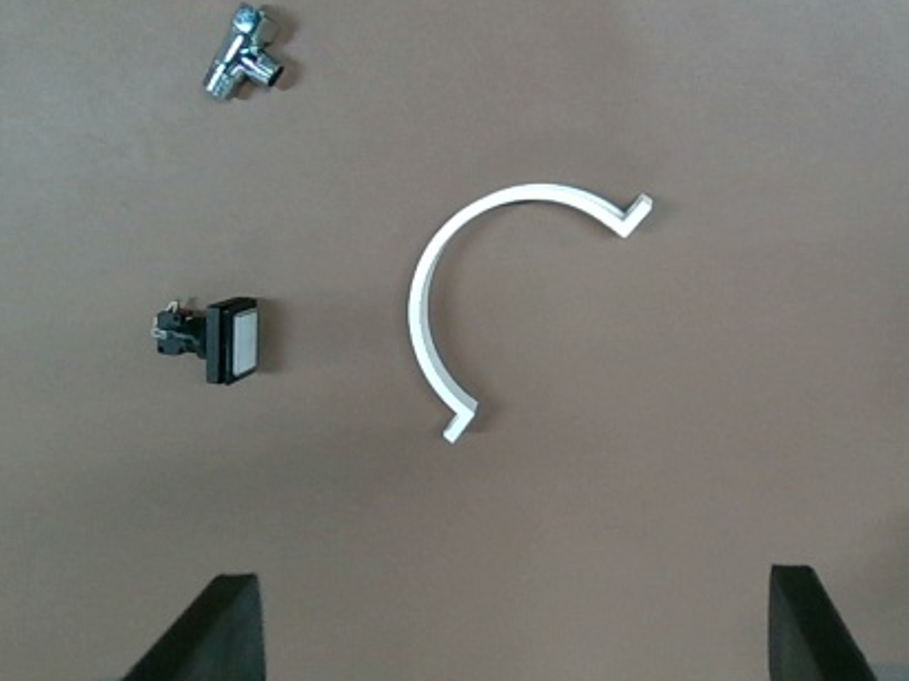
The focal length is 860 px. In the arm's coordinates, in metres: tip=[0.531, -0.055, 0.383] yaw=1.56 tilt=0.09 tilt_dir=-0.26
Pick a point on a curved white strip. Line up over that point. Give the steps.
Curved white strip: at (615, 218)
Going straight down, the gripper lands at: (572, 252)
Error right in the picture ≈ 0.027 m
Error up in the picture ≈ 0.023 m
Picture right, in the arm's axes = (cos(yaw), sin(yaw)) = (cos(1.56), sin(1.56)) = (0.011, 1.000)
Picture up, in the arm's axes = (-sin(yaw), cos(yaw)) = (-1.000, 0.011)
Move = error right × picture right + error up × picture up = 0.027 × (0.011, 1.000) + 0.023 × (-1.000, 0.011) = (-0.023, 0.027) m
Goal = tip + move = (0.531, -0.055) + (-0.023, 0.027) = (0.508, -0.028) m
Distance to move = √((-0.023)² + 0.027²) = 0.035 m
Lined up before the move (within 0.02 m)? 0.035 ≥ 0.02, so no
